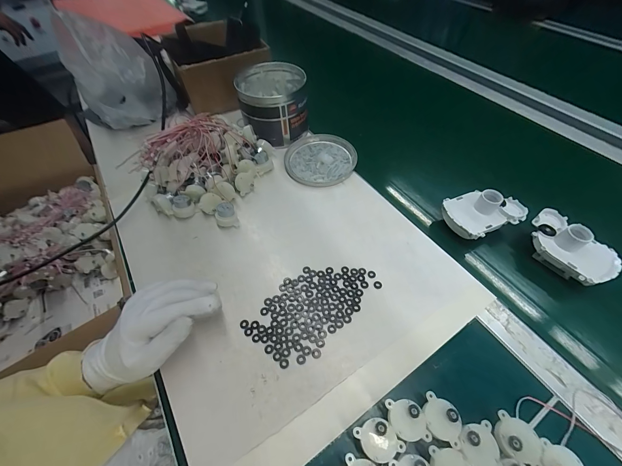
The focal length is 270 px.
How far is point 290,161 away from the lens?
495mm

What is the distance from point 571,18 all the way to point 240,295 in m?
1.49

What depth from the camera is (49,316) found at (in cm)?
48.0

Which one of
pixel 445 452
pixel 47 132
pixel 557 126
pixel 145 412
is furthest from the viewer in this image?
pixel 47 132

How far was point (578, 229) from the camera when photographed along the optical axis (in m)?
0.34

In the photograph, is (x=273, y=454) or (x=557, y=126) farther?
(x=557, y=126)

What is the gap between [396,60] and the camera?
71.9 cm

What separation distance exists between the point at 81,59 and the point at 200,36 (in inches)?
11.18

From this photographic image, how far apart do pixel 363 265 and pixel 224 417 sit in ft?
0.77

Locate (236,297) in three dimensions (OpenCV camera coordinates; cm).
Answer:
(-9.6, 8.3, 34.7)

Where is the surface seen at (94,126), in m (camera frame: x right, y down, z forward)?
(-0.471, -0.233, 0.583)

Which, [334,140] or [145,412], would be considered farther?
[334,140]

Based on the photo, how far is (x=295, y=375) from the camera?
0.29 m

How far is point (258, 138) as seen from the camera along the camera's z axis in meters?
0.48

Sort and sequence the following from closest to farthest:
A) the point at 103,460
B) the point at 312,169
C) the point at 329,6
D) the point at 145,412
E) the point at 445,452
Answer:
the point at 103,460 → the point at 445,452 → the point at 145,412 → the point at 312,169 → the point at 329,6

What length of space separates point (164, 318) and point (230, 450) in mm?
142

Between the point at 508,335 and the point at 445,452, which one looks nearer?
the point at 445,452

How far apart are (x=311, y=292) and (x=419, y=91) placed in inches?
28.05

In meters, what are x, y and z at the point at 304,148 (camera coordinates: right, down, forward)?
(-0.012, -0.163, 0.514)

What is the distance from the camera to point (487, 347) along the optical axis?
12.03 inches

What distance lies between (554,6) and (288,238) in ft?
4.39

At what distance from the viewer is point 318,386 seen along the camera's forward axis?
0.29 metres

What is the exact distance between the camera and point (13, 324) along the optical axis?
0.48 meters
